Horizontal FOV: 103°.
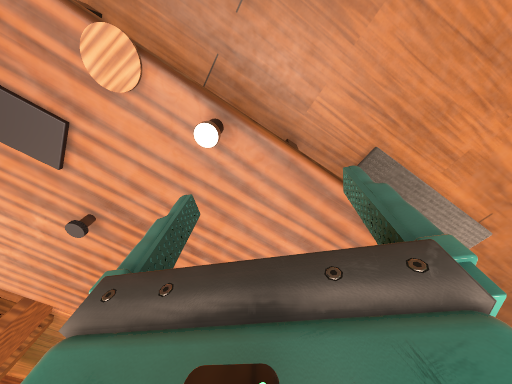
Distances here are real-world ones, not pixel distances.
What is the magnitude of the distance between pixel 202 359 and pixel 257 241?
49.8cm

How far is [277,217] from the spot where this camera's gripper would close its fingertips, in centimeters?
34.8

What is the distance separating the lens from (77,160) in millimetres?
445

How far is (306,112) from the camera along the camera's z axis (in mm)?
1080

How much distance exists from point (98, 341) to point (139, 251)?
0.183 ft

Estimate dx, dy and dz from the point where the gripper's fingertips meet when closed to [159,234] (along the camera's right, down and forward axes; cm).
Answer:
(-6.2, 2.4, -3.6)

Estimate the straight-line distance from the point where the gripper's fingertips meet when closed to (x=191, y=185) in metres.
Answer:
0.34

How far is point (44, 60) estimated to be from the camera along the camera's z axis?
35.5 cm

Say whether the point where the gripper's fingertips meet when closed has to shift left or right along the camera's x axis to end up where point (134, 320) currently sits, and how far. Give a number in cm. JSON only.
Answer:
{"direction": "left", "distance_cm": 4.1}

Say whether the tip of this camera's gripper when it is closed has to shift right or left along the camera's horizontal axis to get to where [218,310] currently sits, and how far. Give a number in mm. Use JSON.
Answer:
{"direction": "left", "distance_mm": 17}

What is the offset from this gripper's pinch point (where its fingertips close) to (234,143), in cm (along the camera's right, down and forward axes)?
(-5.0, -9.8, 25.6)

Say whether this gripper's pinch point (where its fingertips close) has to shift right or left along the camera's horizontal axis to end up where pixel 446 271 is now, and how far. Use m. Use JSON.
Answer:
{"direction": "right", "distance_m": 0.039}

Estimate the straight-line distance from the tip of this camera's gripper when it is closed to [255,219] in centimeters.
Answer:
35.2

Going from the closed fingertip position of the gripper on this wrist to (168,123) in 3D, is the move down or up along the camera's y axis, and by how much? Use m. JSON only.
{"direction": "up", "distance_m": 0.134}

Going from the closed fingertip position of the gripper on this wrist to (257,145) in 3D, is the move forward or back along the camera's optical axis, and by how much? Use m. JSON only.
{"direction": "forward", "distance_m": 0.256}

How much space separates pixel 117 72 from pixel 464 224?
1932 millimetres

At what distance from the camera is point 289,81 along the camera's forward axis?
1014 mm

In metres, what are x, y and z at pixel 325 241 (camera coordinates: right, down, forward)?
(0.178, 0.127, 0.521)

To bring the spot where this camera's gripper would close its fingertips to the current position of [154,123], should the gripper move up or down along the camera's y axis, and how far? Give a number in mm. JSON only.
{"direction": "up", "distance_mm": 135}

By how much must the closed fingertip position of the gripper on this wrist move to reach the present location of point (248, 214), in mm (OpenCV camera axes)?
(-25, 54, 339)
